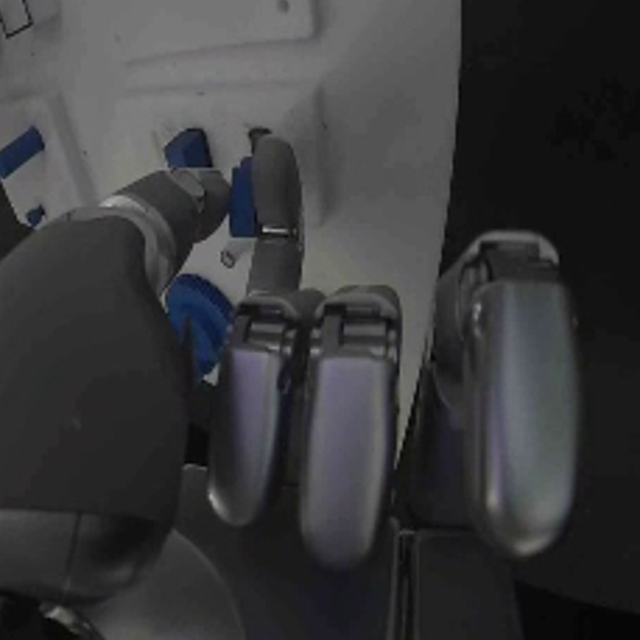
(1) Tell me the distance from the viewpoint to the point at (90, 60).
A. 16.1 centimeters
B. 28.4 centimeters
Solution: A. 16.1 centimeters
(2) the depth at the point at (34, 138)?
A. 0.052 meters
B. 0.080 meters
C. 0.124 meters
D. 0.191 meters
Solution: D. 0.191 meters
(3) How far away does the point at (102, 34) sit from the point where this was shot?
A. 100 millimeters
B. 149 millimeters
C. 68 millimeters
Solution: B. 149 millimeters
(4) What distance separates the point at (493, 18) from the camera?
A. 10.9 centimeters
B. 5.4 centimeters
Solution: A. 10.9 centimeters
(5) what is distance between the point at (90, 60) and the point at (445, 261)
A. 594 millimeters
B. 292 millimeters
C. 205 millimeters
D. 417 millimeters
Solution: C. 205 millimeters
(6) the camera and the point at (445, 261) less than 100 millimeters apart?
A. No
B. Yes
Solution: A. No
